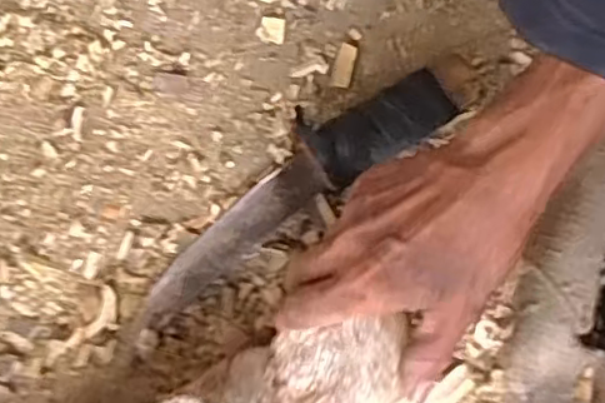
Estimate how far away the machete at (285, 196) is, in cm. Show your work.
Opposite edges: (134, 318), (469, 80)
Actual size ≈ 27.8 cm
Size in pixels = √((469 - 134)² + (318 - 80)²) = 411 px
Focal length ≈ 800 px
Depth = focal length × actual size / size in pixels = 800 × 27.8 / 411 = 54.1 cm
